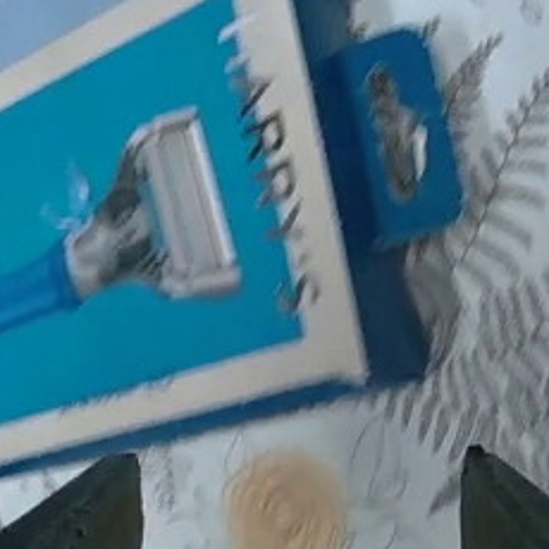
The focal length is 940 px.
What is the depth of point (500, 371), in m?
0.23
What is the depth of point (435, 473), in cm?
24.1
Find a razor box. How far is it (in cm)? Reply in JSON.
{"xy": [134, 242], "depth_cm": 24.7}
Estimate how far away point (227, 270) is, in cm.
23.1
